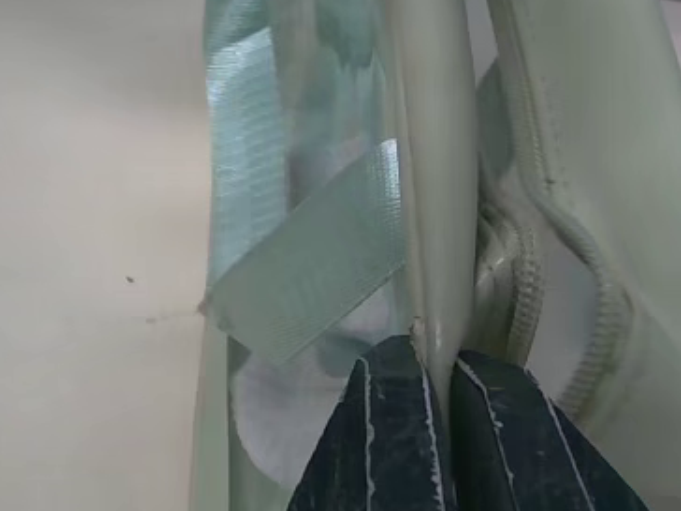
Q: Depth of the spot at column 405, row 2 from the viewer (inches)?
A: 4.2 inches
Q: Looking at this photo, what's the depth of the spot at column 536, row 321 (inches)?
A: 3.8 inches
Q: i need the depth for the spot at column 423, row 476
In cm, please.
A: 6.6 centimetres
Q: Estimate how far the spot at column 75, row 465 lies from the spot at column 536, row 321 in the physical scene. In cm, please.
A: 17.0 centimetres
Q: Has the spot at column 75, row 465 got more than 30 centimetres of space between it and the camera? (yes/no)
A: No
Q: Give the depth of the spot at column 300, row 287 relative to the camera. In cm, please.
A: 12.8 centimetres
